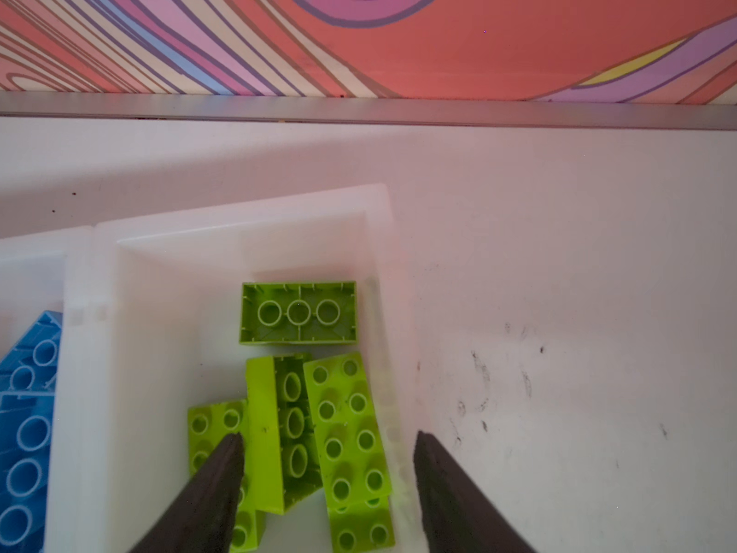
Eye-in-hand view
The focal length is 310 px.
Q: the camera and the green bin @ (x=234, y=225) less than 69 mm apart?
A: no
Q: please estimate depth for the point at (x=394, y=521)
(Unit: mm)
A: 159 mm
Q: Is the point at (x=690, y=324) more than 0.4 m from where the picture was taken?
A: no
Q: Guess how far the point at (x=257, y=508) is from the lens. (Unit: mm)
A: 135 mm
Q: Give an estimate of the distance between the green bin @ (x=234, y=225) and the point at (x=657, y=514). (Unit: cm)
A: 26 cm
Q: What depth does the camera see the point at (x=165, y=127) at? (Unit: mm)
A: 214 mm
